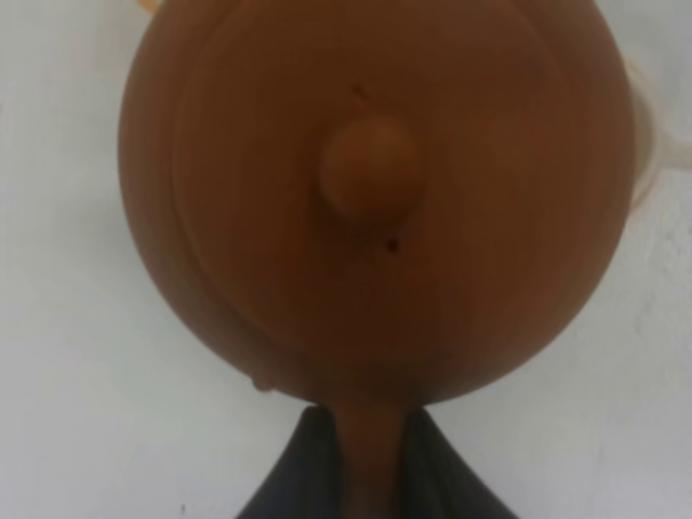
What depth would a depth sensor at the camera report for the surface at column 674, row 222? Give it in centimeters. 25.7 cm.
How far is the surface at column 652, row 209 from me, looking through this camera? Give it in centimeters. 25.7 cm or so.
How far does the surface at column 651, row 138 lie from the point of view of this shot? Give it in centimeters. Depth: 24.8 cm.
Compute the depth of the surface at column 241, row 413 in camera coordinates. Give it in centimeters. Its depth is about 30.8 cm.
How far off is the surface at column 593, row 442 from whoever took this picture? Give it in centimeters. 29.1 cm or so.
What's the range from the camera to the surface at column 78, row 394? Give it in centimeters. Around 32.2 cm.
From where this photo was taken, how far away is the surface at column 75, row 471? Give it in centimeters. Roughly 32.8 cm from the viewpoint.
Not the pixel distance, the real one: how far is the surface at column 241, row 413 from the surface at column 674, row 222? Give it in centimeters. I'd say 20.2 cm.
